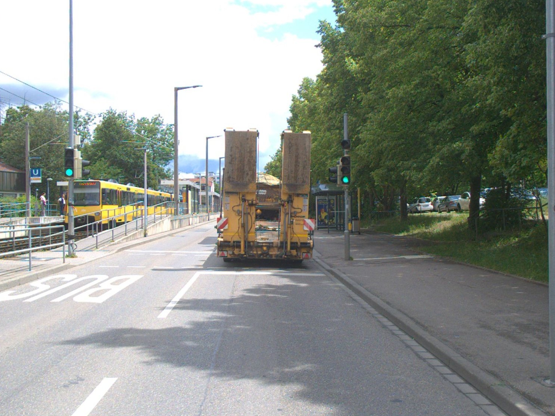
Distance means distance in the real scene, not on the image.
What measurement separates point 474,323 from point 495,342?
3.39 feet

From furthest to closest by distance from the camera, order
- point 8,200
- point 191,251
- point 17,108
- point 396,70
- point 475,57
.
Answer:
1. point 17,108
2. point 8,200
3. point 191,251
4. point 396,70
5. point 475,57

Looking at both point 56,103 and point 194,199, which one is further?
point 56,103

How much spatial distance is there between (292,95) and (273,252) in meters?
40.9

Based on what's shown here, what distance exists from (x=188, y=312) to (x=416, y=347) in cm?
344

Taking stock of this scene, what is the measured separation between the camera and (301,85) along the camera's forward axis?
54577mm

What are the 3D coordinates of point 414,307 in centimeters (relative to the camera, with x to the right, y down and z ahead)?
(202, 141, 890)

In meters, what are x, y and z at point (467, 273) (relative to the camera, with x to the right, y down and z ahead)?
(4.11, 1.36, 13.07)

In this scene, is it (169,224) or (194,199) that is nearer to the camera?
(169,224)

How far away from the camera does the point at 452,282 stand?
38.1ft

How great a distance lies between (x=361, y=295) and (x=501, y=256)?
18.5 feet

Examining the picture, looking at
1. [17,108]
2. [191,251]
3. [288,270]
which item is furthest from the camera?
[17,108]

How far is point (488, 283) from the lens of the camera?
11.4 metres

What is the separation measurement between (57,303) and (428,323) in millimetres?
5701

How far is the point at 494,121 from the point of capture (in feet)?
53.2

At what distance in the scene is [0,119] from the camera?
6930 cm

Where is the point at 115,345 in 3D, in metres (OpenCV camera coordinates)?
(-1.81, 1.46, 6.67)

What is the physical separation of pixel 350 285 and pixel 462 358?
6318mm

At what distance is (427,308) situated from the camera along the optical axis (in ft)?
29.0

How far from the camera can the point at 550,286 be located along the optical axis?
1092 cm

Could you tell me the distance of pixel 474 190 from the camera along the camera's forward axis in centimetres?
2582

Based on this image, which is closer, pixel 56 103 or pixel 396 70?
pixel 396 70

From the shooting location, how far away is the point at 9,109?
215 feet
